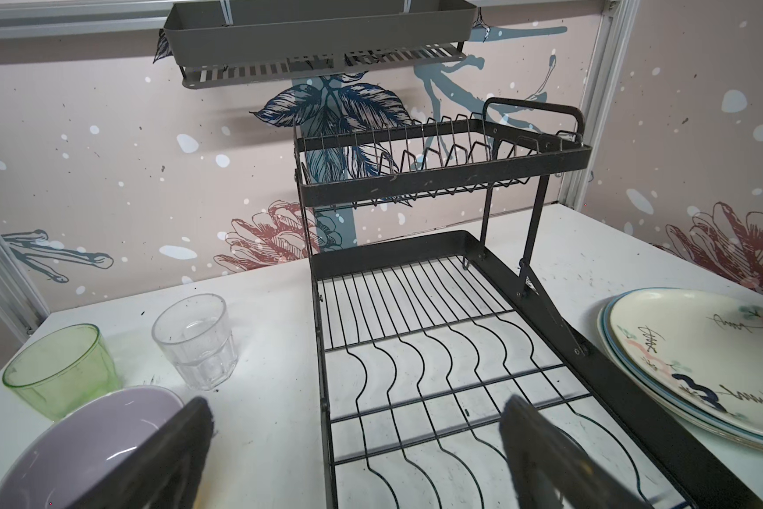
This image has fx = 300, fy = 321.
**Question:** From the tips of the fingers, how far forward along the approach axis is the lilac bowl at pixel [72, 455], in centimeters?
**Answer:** The lilac bowl at pixel [72, 455]: 7.7 cm.

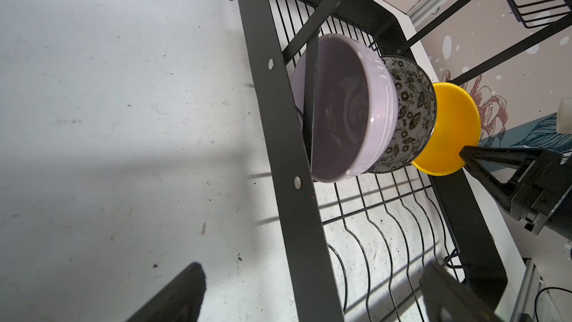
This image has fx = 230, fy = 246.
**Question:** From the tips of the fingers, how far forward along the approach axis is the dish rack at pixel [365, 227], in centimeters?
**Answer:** The dish rack at pixel [365, 227]: 12.7 cm.

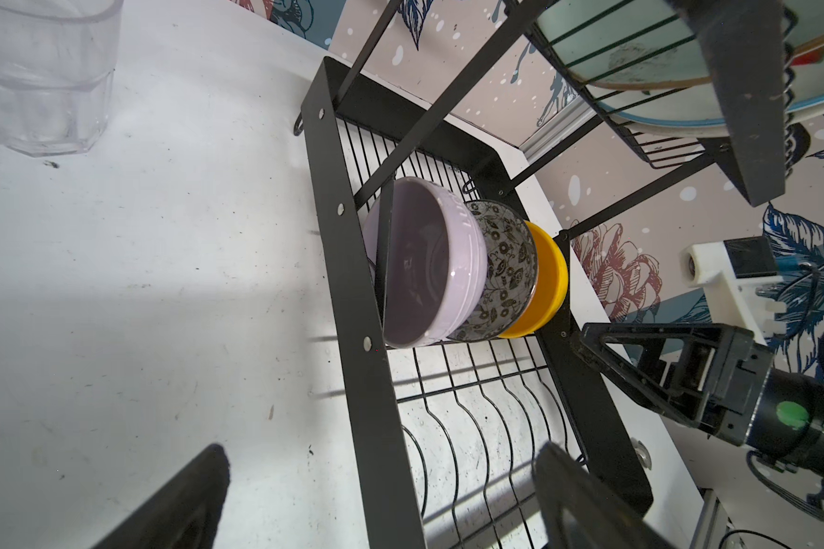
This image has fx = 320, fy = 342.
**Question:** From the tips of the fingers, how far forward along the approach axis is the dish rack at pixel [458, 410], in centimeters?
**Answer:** The dish rack at pixel [458, 410]: 14.3 cm.

